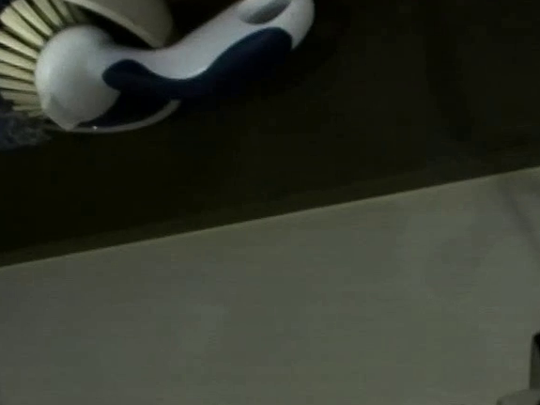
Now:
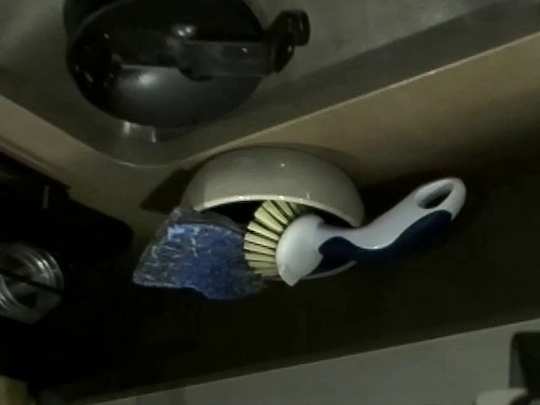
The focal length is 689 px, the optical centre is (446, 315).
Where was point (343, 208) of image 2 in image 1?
[134, 16]
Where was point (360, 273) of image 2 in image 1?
[188, 127]
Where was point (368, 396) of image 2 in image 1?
[194, 288]
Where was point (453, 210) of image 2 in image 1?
[294, 32]
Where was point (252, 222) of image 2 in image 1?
out of view
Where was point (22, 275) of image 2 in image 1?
out of view
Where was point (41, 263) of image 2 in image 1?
out of view
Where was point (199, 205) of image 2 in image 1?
out of view
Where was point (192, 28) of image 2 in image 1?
out of view
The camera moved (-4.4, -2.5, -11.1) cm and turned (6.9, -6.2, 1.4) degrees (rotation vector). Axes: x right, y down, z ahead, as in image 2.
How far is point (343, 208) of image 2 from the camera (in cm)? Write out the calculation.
Same point in image 1: (134, 16)
Lens distortion: small
With the camera's turn undone = (134, 16) rotated by (-6.9, 6.2, -1.4) degrees = (225, 126)
Disparity in x = 225 - 343 = -118 px
Pixels from centre = 225 - 446 = -221 px
Depth = (focal length * move right - pixels from centre * move ahead) / disparity = (689 * (-4.4) - (-221) * (-11.1)) / (-118) = (-3031.6 - 2453.1) / (-118) = -5484.7 / (-118) = 46.5 cm
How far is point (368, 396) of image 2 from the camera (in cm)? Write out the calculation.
Same point in image 1: (194, 288)
Lens distortion: small
With the camera's turn undone = (194, 288) rotated by (-6.9, 6.2, -1.4) degrees = (276, 376)
Disparity in x = 276 - 368 = -92 px
Pixels from centre = 276 - 446 = -170 px
Depth = (focal length * move right - pixels from centre * move ahead) / disparity = (689 * (-4.4) - (-170) * (-11.1)) / (-92) = (-3031.6 - 1887) / (-92) = -4918.6 / (-92) = 53.5 cm
